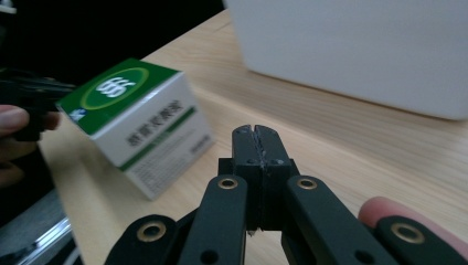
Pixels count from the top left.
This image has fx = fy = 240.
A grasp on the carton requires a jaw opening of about 7.4 centimeters.
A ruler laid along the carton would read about 10.9 centimeters.
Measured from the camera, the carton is 15.8 centimeters away.
